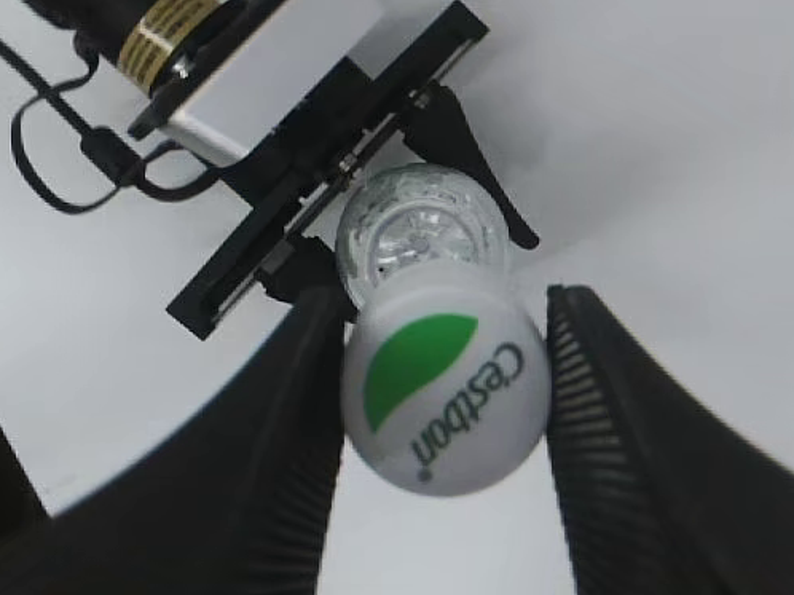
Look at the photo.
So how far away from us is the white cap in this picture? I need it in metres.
0.108 meters.
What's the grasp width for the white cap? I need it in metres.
0.029 meters.
